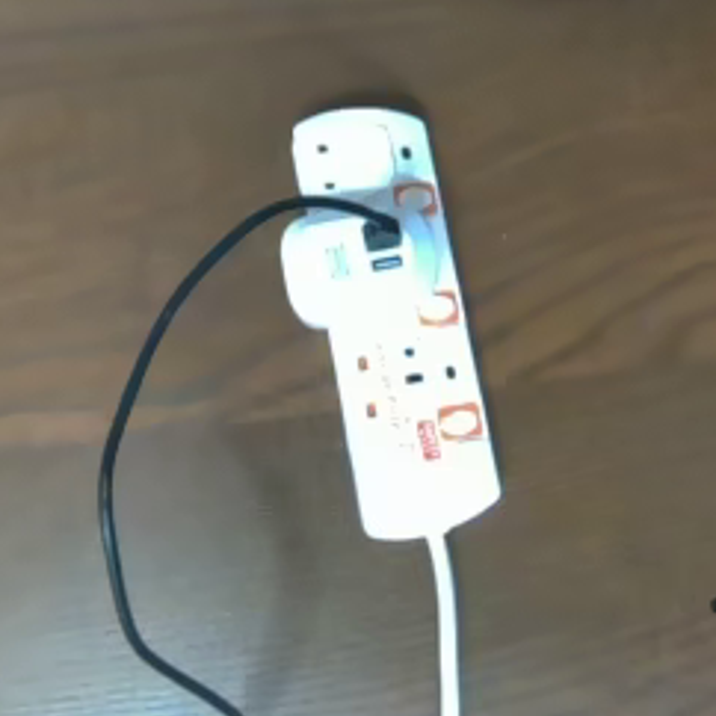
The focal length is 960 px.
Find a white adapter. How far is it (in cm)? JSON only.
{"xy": [374, 288], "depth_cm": 42.8}
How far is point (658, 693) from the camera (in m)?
0.443
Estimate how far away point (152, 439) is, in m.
0.486
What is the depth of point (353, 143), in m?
0.468
